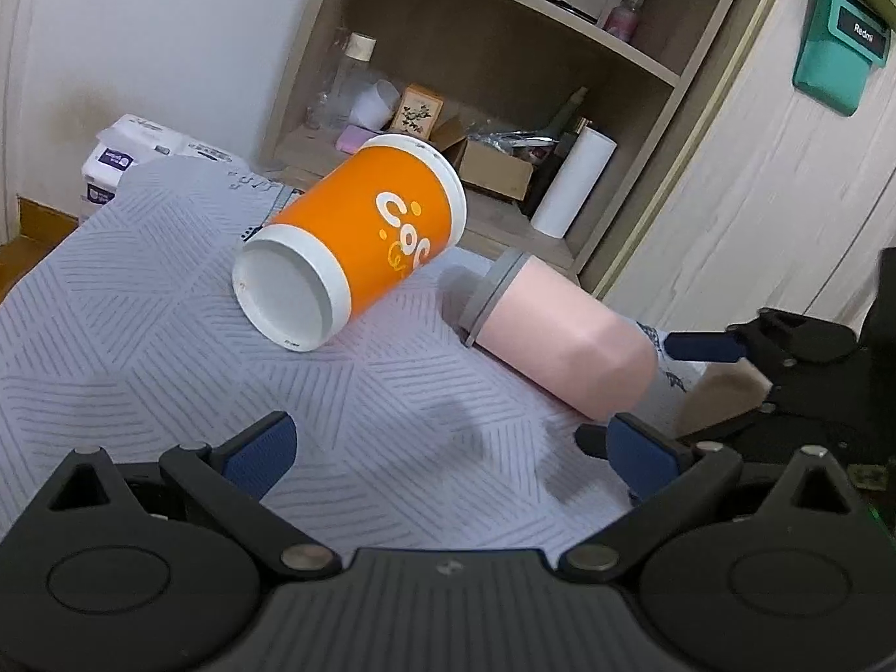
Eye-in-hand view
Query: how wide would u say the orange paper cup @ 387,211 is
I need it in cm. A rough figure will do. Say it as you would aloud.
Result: Six centimetres.
